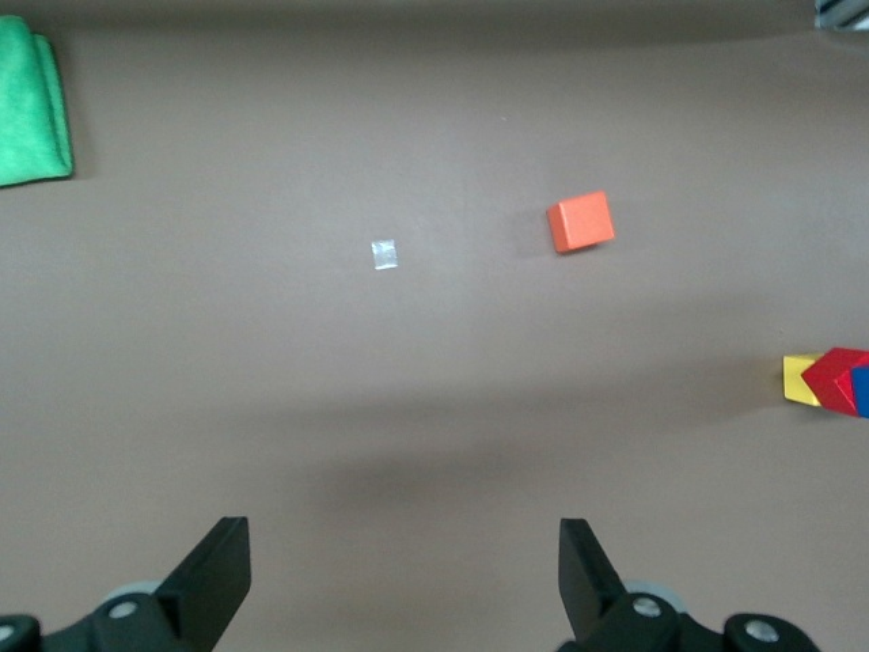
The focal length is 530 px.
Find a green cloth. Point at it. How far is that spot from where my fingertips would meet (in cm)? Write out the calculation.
Where the fingertips would meet: pixel (405, 531), depth ~ 16.4 cm
Green cloth: pixel (29, 102), depth ~ 53.6 cm
Ahead = object depth - fingertip depth = 53.6 - 16.4 = 37.2 cm
Right of the fingertips ~ -40.9 cm
Down from the fingertips ~ -29.7 cm
Straight-line distance = sqrt(ahead**2 + right**2 + down**2) = sqrt(37.2**2 + (-40.9)**2 + (-29.7)**2) = 62.8 cm
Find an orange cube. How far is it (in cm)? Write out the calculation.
Pixel: (581, 222)
Edges: (550, 229), (610, 215)
Size in pixels = sqrt((610 - 550)**2 + (229 - 215)**2) = 62 px
Physical size ~ 6.2 cm
Depth = focal length * physical size / size in pixels = 530 * 6.2 / 62 = 53.0 cm
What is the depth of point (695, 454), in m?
0.608
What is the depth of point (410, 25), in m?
0.561
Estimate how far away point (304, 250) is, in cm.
57.2
